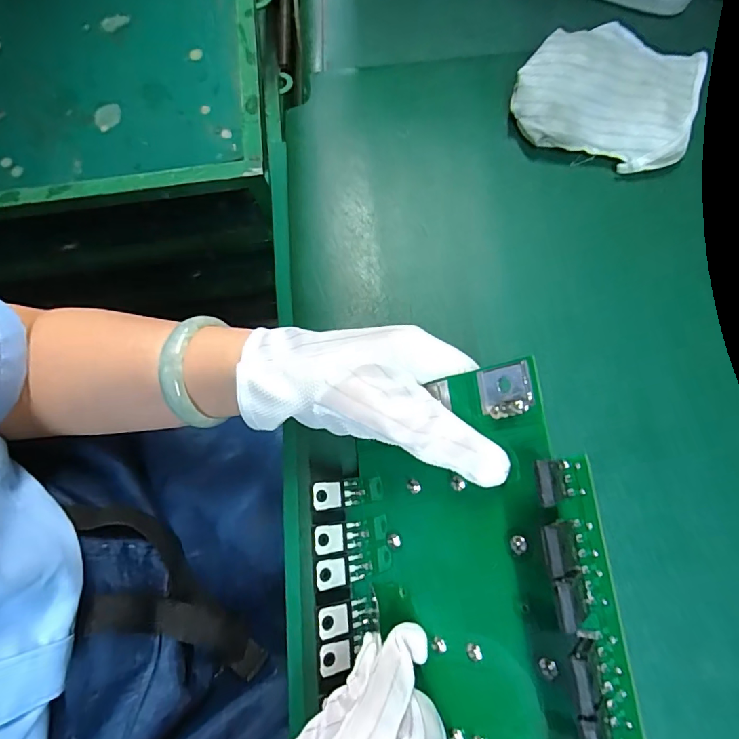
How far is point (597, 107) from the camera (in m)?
0.308
